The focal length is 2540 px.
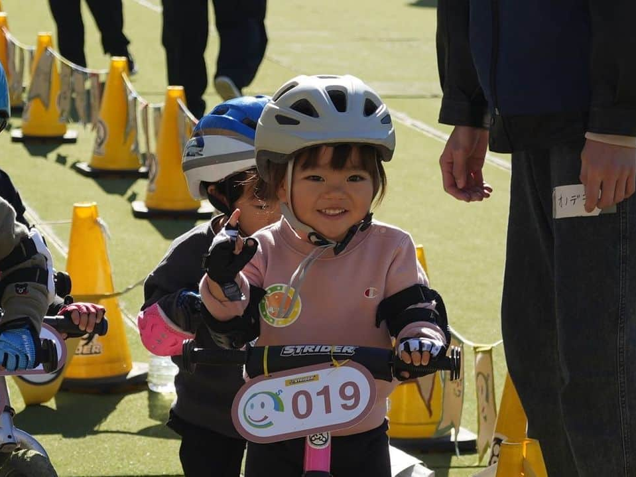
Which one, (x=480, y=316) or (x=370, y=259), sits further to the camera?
(x=480, y=316)

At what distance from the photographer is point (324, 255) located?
22.4 ft

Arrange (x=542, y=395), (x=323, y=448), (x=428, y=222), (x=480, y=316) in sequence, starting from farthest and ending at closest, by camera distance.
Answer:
(x=428, y=222)
(x=480, y=316)
(x=542, y=395)
(x=323, y=448)

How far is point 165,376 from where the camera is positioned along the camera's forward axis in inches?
447

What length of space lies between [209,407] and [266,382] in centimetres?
181

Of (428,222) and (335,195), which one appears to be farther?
(428,222)

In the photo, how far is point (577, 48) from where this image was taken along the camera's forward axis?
6.83m

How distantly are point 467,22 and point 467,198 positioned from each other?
1.81ft

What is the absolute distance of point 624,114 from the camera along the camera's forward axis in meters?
6.50

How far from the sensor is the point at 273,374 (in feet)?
20.0

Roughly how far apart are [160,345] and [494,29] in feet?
4.65

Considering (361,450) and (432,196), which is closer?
(361,450)

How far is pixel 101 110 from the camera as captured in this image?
61.0 feet

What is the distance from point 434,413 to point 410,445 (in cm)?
21

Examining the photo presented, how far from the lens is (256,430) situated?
19.9 feet

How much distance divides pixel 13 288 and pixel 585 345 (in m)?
1.58

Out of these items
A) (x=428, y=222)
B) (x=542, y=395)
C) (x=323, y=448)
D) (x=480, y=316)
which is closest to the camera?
(x=323, y=448)

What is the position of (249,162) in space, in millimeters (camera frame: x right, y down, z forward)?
(-221, -247, 8232)

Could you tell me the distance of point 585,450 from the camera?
6.99 metres

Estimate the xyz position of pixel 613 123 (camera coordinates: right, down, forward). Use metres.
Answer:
(0.75, -0.29, 6.50)

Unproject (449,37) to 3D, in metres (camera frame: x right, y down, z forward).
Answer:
(0.41, -0.62, 7.87)

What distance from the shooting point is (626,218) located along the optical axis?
266 inches

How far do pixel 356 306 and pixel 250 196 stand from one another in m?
1.37
